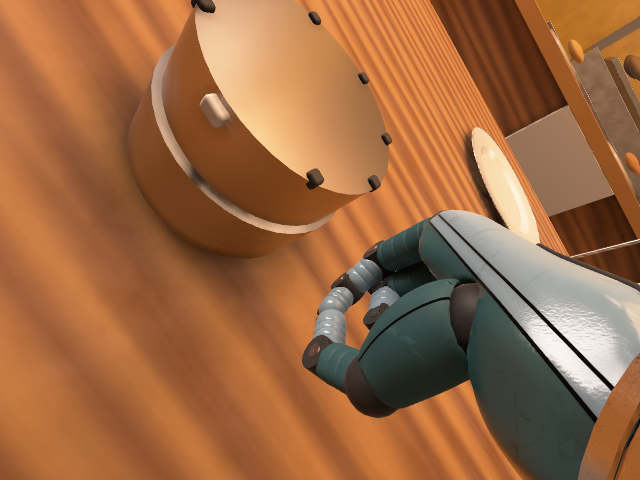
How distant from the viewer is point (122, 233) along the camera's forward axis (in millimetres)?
176

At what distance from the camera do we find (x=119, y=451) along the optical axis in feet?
0.472

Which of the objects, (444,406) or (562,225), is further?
(562,225)

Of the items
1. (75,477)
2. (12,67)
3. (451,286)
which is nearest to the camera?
(451,286)

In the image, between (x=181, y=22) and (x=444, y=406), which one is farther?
(x=444, y=406)

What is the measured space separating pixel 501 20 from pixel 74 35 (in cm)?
155.0

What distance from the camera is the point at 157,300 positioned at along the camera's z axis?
0.176 m

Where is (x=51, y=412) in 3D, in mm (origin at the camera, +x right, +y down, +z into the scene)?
(-113, 73, 134)

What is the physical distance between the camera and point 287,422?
0.202 meters

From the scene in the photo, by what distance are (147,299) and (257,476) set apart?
11.7 centimetres

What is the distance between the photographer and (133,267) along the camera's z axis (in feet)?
0.569

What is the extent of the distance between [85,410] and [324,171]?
154 millimetres

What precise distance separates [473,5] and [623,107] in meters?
1.549

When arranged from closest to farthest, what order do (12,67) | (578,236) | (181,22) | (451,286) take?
(451,286)
(12,67)
(181,22)
(578,236)

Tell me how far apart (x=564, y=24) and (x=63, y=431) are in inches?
193.22

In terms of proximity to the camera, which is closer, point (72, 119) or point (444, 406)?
point (72, 119)

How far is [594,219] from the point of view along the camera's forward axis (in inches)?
53.95

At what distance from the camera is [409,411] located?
0.924 ft

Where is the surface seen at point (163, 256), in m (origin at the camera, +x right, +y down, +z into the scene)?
(-0.092, 0.010, 0.186)

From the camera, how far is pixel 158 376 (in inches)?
6.45

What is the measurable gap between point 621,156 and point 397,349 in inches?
116.44

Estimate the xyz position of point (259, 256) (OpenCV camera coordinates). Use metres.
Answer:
(-0.044, 0.012, 0.229)

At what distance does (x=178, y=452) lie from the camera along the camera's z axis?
15.8 centimetres
